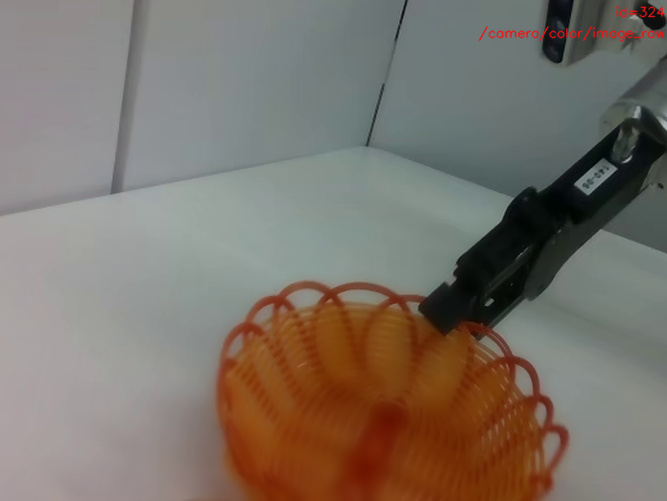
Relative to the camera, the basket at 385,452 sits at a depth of 32.2 centimeters.
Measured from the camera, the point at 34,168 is 49.2 centimeters away.
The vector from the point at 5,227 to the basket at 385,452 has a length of 27.9 centimeters.
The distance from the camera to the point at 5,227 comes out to 47.0 centimeters.
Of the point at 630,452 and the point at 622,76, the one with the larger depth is the point at 622,76.
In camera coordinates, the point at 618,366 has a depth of 50.1 centimeters.
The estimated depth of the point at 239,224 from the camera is 57.1 centimeters.
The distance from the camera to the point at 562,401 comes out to 43.5 centimeters.
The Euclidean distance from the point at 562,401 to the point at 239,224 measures 25.9 centimeters.
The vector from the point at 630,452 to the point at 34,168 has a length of 38.3 centimeters.
